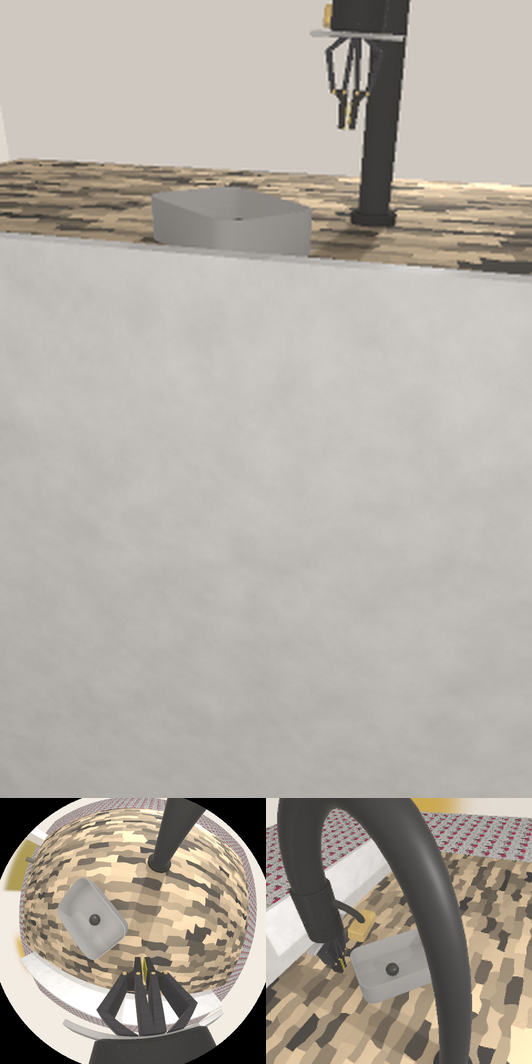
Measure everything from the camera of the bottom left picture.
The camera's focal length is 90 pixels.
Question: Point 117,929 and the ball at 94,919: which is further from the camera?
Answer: point 117,929

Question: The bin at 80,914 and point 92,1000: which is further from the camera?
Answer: point 92,1000

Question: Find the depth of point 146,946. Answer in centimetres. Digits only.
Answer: 33

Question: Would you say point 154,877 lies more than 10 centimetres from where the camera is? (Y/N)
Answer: Y.

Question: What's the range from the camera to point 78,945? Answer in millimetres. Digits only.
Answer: 275

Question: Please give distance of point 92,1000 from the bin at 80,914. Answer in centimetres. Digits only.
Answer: 52

